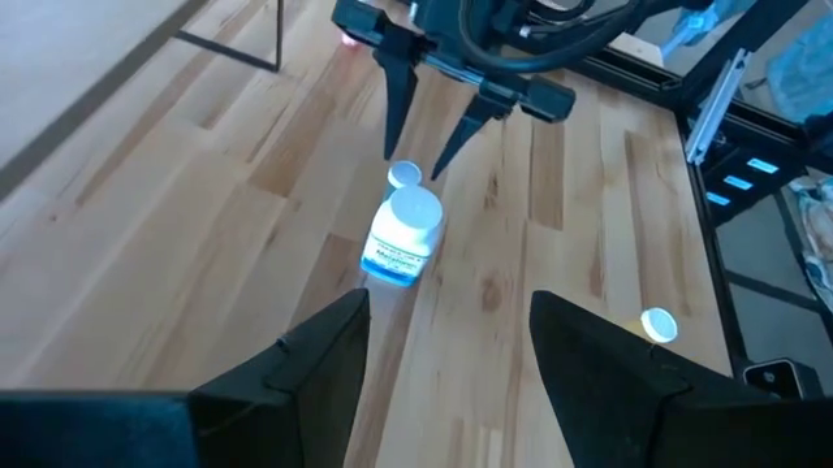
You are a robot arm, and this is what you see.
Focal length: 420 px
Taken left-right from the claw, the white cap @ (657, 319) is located 18 centimetres right.
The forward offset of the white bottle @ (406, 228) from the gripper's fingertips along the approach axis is 18 centimetres.
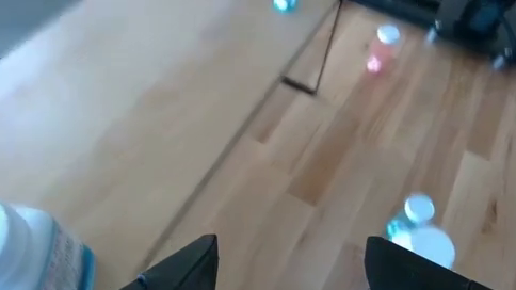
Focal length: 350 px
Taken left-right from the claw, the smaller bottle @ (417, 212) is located 13 centimetres right.
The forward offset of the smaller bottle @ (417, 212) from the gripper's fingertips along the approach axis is 20 centimetres.
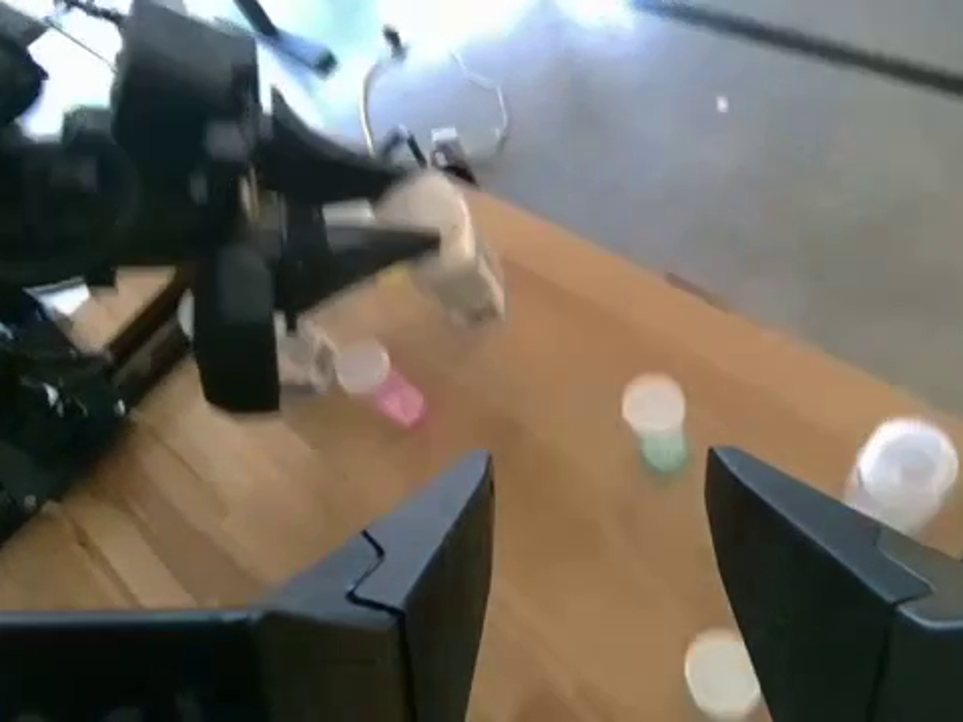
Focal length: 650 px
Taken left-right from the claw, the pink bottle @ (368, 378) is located 10 centimetres left.
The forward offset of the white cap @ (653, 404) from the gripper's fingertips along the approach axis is 16 centimetres.
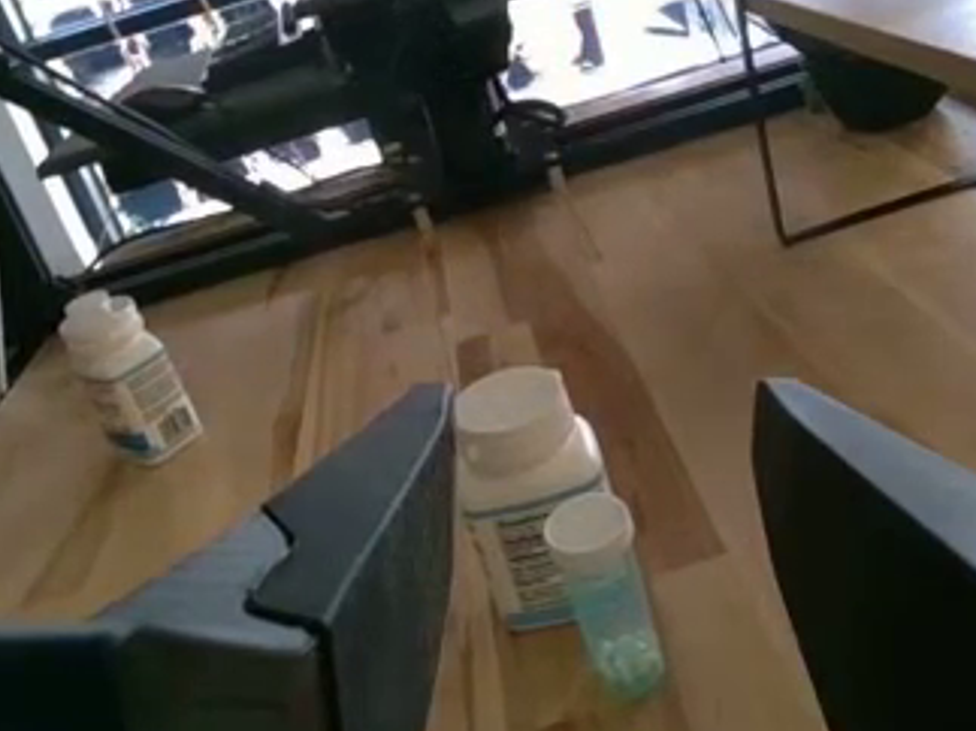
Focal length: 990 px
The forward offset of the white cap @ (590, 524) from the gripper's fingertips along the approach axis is 15 centimetres.
